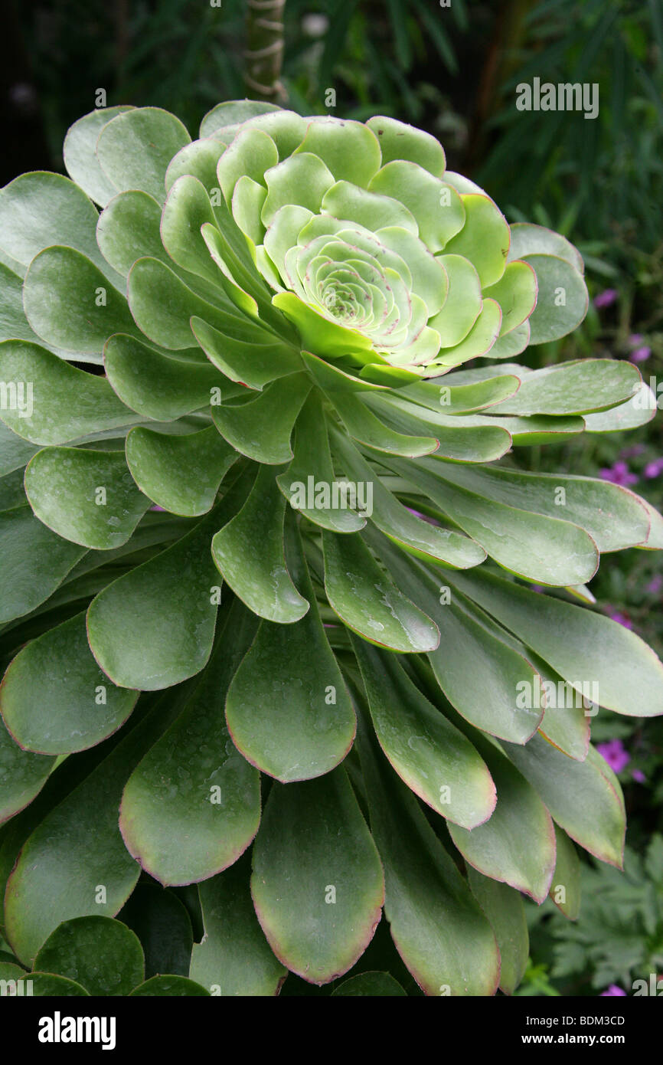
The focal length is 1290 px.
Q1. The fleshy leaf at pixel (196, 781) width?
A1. 0.057m or so.

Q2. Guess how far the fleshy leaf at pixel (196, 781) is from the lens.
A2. Estimated at 0.599m.

